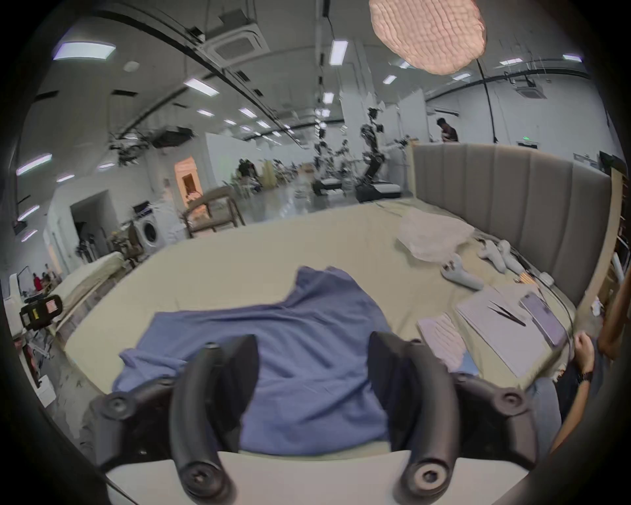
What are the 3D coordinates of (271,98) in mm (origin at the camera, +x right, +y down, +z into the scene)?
(-1919, -6631, 6098)

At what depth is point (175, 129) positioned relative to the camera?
4.504m

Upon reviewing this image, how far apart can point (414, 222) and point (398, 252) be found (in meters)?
0.126

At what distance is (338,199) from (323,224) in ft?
9.261

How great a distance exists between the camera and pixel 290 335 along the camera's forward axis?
35.4 cm

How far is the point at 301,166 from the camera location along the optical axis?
6932 millimetres

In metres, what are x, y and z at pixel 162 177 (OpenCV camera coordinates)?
(-6.374, -3.128, 5.620)

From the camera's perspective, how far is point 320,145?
12.124 feet

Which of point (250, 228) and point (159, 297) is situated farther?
point (250, 228)

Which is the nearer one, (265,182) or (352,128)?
(352,128)

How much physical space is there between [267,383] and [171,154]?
9051mm

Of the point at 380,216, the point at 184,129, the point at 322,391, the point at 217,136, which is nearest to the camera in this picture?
the point at 322,391

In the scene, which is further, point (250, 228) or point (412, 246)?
point (250, 228)

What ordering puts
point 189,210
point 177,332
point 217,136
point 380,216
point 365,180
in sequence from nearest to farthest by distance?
point 177,332 < point 380,216 < point 189,210 < point 365,180 < point 217,136

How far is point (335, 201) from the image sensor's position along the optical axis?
356.1 centimetres

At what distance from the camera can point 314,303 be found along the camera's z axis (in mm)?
421

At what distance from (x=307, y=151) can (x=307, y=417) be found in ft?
26.052

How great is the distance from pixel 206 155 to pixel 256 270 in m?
7.503

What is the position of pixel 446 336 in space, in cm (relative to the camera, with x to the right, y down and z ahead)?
(24.4, 15.6, 27.2)

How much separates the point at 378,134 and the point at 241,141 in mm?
7017

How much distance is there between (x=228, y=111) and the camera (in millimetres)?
5624

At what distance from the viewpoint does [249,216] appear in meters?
3.755

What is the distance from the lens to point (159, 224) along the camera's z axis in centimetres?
227.5
